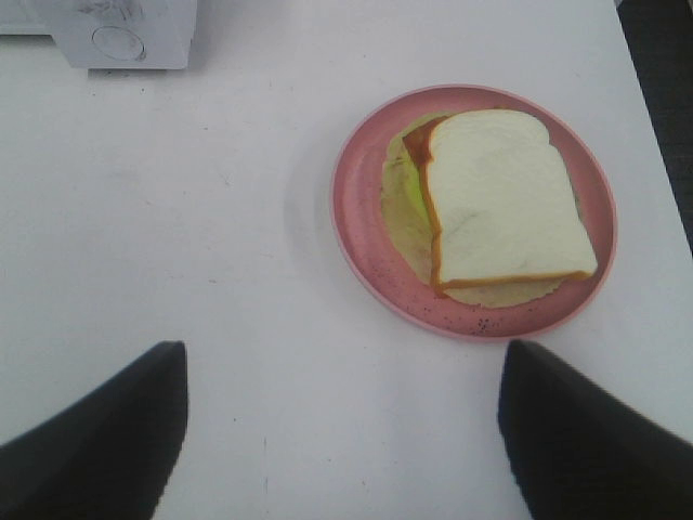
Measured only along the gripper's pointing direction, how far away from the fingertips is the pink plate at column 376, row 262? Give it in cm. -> That'd be 26.7 cm.
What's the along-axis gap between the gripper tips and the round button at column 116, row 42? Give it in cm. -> Something like 33.6 cm.
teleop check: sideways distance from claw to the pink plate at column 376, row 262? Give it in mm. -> From here, 28 mm right.
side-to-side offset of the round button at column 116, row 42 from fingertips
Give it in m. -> Approximately 0.165 m left.
